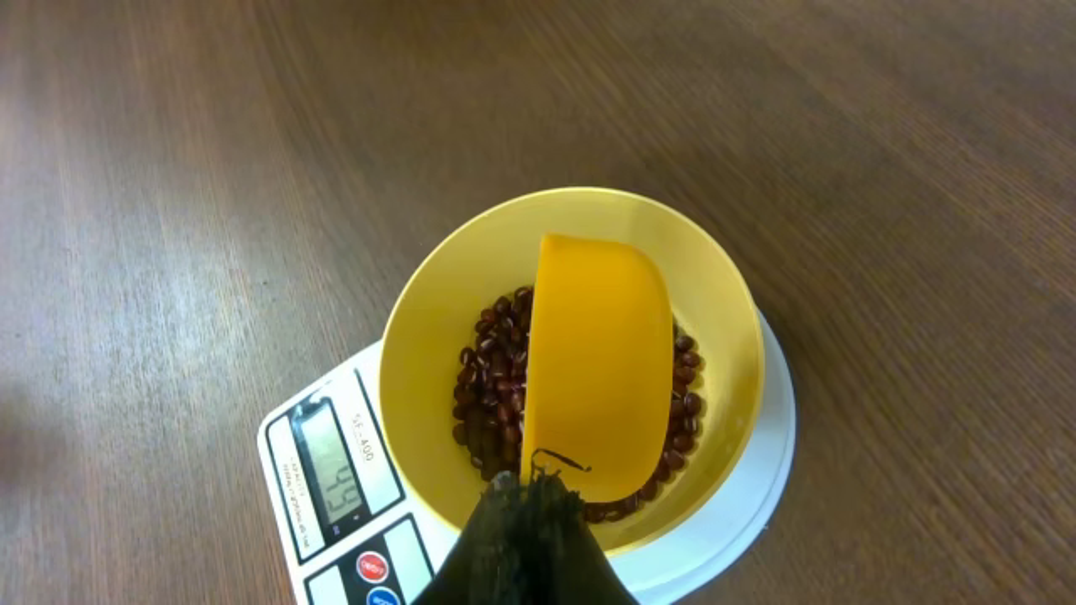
Q: Work out how far the bright yellow scoop is from the camera's viewpoint. Give it in cm.
A: 12.2 cm.
Q: What's your best estimate of how long the bright yellow scoop is in cm?
A: 6.0 cm.
